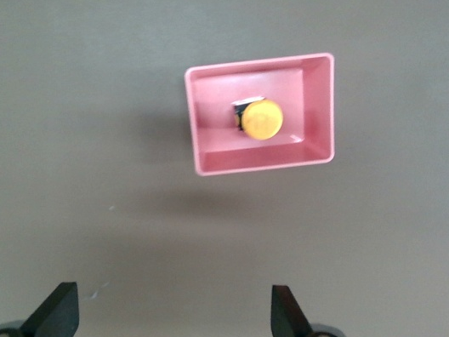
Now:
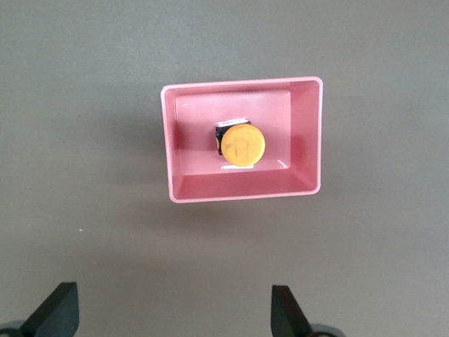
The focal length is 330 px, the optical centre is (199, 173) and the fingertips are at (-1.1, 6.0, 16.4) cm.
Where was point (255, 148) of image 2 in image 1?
[273, 121]
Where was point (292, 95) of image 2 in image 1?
[305, 72]
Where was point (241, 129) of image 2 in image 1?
[260, 104]
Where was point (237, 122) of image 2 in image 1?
[254, 100]
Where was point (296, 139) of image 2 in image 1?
[309, 114]
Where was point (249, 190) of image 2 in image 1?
[269, 161]
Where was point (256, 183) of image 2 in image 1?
[274, 155]
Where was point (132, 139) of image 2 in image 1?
[155, 121]
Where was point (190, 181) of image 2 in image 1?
[213, 157]
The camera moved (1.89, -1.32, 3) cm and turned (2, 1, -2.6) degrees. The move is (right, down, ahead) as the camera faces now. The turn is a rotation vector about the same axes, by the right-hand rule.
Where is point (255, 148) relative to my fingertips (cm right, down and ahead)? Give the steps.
In image 1: (273, 121)
Lens distortion: small
Corrected for the turn = (273, 121) rotated by (-2, -1, 2.6) degrees = (269, 136)
Shift in x = 269 − 255 = 14 px
Pixels from centre = 269 − 199 = 70 px
Depth = (focal length × move right − pixels from centre × move ahead) ÷ shift = (330 × 1.89 − 70 × 3) ÷ 14 = (623.7 − 210) ÷ 14 = 413.7 ÷ 14 = 29.6 cm
Right of the camera = (x − centre x) × depth ÷ focal length = (255 − 199) × 29.6 ÷ 330 = 5.0 cm
Down from the camera = (y − centre y) × depth ÷ focal length = (148 − 173) × 29.6 ÷ 330 = -2.2 cm
Offset = (right, down, depth) − fingertips = (5.0, -2.2, 29.6) − (-1.1, 6.0, 16.4) = (6.1, -8.2, 13.2) cm
Between the fingers? no
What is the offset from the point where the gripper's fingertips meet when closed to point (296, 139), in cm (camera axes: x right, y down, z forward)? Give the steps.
In image 1: (309, 114)
Lens distortion: small
Corrected for the turn = (309, 114) rotated by (-2, -1, 2.6) degrees = (304, 131)
Shift in x = 304 − 296 = 8 px, too small to triangulate
Depth by eye ≈ 35.4 cm
Right of the camera = (x − centre x) × depth ÷ focal length = (296 − 199) × 35.4 ÷ 330 = 10.4 cm
Down from the camera = (y − centre y) × depth ÷ focal length = (139 − 173) × 35.4 ÷ 330 = -3.6 cm
Offset = (right, down, depth) − fingertips = (10.4, -3.6, 35.4) − (-1.1, 6.0, 16.4) = (11.5, -9.6, 19.0) cm
Between the fingers? no
